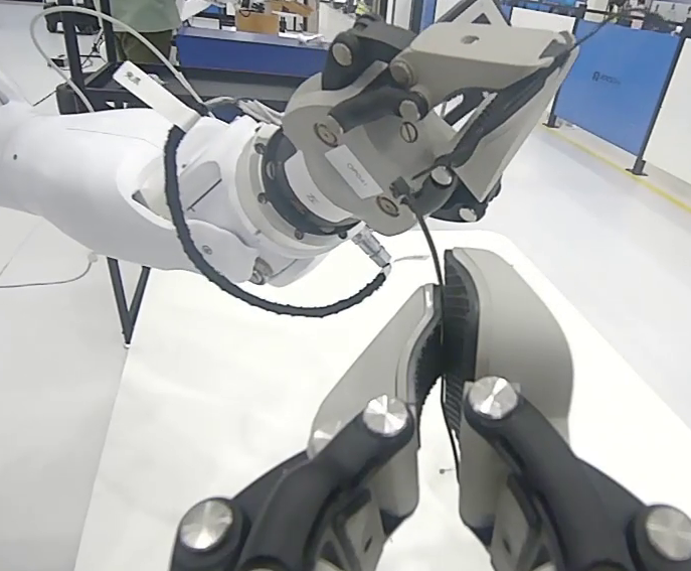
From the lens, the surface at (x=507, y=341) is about 4.0 inches away.
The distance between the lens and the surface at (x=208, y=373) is 21.5 inches.
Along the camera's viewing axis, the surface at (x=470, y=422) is 3.4 inches out.
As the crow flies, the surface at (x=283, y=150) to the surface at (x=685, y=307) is 100.9 inches.
